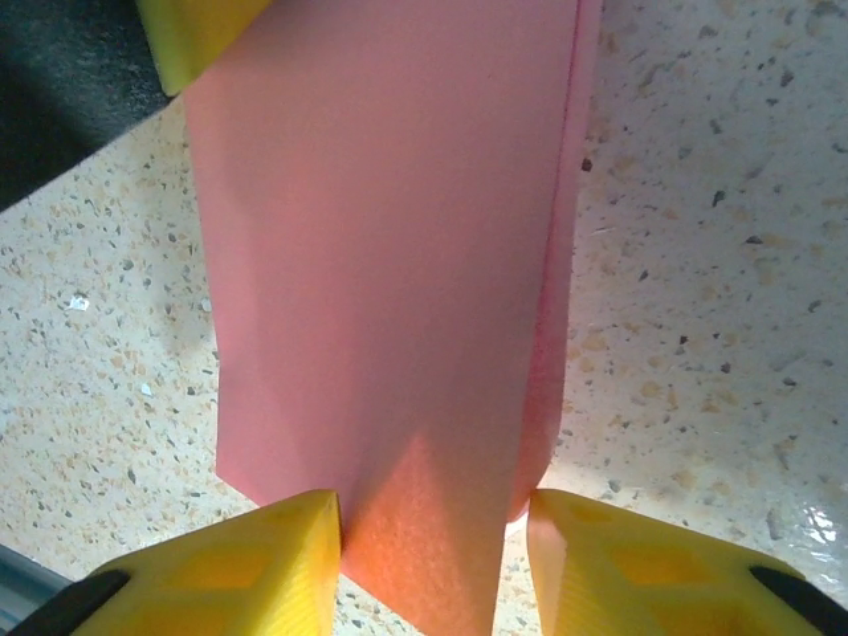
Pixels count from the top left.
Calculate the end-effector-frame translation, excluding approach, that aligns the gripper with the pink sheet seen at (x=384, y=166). Left: 10 millimeters, up: 54 millimeters.
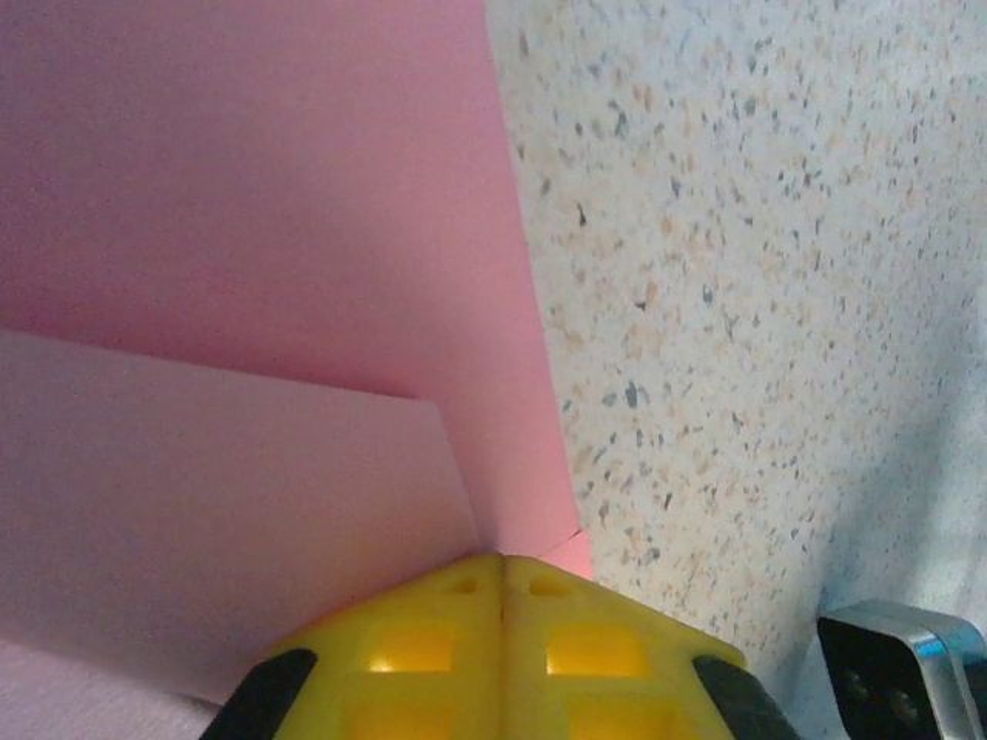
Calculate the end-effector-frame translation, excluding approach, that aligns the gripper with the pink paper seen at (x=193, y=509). Left: 31 millimeters, up: 33 millimeters.
